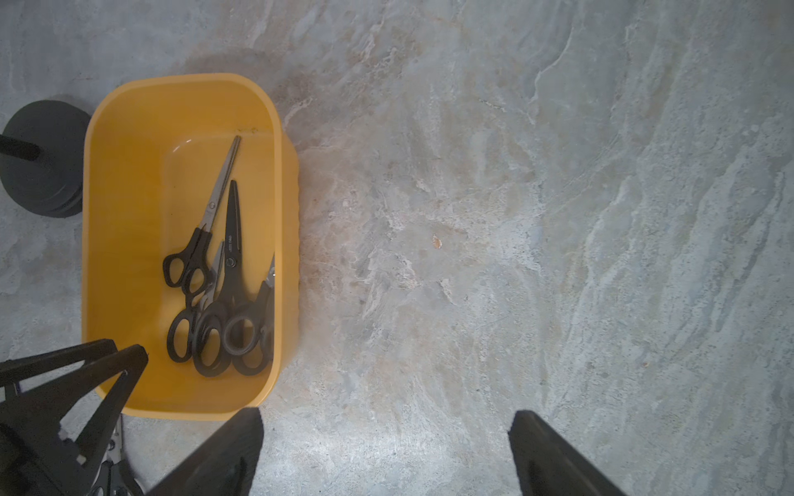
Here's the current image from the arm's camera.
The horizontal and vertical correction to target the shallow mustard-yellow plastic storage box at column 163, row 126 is 20.9 cm to the left and 7.8 cm up.
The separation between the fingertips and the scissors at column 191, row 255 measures 27.0 cm.
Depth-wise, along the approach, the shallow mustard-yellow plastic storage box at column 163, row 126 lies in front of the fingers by 22.2 cm.
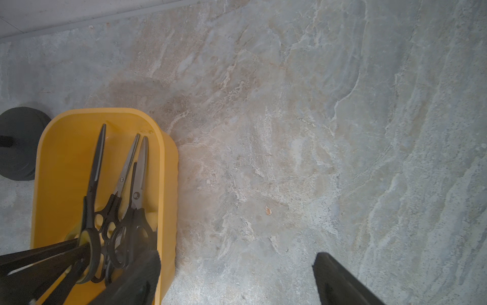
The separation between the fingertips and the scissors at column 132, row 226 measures 21.5 cm.
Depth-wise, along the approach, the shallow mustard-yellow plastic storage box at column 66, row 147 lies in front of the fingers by 15.4 cm.
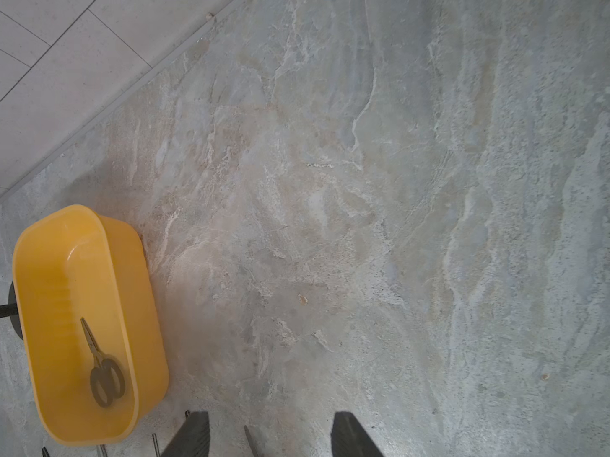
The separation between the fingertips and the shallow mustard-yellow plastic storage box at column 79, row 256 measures 41.5 cm.
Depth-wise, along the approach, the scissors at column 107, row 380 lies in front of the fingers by 21.4 cm.
